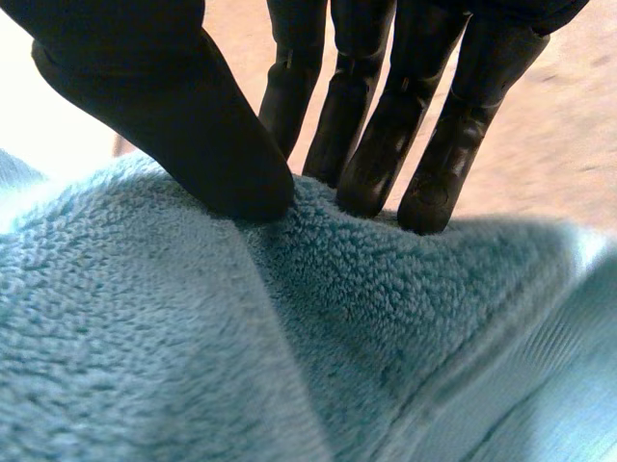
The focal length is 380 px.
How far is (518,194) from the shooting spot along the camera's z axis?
22.96 inches

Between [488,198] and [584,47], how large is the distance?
0.814 ft

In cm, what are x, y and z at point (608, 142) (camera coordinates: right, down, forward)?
(43.0, -12.0, 53.2)

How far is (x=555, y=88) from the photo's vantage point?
558 mm

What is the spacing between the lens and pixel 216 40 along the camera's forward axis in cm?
82.2

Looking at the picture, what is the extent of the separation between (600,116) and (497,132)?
0.429 ft

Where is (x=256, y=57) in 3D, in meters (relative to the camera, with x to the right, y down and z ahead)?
(-0.099, -0.350, 0.775)

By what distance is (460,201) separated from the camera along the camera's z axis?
619 mm

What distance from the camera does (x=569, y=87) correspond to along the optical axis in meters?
0.551

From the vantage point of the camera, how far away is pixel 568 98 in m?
0.552

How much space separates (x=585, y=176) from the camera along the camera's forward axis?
54.5cm

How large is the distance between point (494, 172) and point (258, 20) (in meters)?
0.546

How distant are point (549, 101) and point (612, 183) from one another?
14.8 cm

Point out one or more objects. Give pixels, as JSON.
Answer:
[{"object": "towel", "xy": [242, 337]}]

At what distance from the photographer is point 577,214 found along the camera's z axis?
21.63 inches
